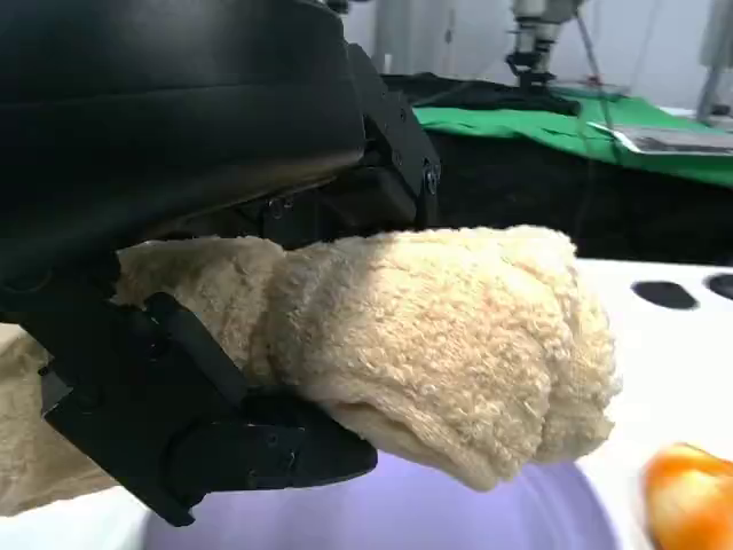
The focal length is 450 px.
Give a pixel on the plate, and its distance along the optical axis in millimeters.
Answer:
[391,510], 217 millimeters

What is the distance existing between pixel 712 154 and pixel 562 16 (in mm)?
560

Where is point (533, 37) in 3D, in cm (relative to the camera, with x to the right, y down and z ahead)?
(38.8, -58.1, 108.0)

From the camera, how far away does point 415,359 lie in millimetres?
93

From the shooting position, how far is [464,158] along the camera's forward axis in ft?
2.353

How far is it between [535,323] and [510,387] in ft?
0.047

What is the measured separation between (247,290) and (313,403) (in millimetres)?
29

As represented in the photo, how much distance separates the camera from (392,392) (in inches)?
3.65

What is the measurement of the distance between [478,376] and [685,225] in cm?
77.7

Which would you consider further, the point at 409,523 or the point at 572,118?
the point at 572,118

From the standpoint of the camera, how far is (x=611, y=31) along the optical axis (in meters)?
1.658

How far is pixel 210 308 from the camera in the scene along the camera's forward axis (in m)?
0.099

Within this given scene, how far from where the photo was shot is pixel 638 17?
163.2cm

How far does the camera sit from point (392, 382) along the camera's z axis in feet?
0.302

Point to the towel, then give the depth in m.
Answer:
(436, 331), 0.094 m

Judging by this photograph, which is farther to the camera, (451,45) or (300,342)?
(451,45)

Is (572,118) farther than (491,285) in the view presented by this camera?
Yes

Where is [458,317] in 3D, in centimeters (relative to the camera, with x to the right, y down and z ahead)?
(1.8, 0.9, 9.5)

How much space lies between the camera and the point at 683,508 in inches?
7.92
